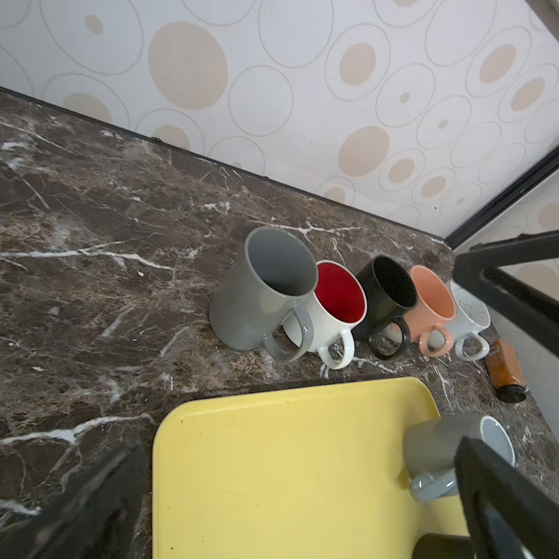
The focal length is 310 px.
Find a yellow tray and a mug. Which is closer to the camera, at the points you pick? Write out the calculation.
Yellow tray: pixel (283, 478), depth ~ 30.5 cm
Mug: pixel (286, 262), depth ~ 34.8 cm
Comparison: 30.5 < 34.8
Answer: yellow tray
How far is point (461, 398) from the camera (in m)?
0.524
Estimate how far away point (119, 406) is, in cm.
26.8
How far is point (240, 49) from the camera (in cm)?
43.4
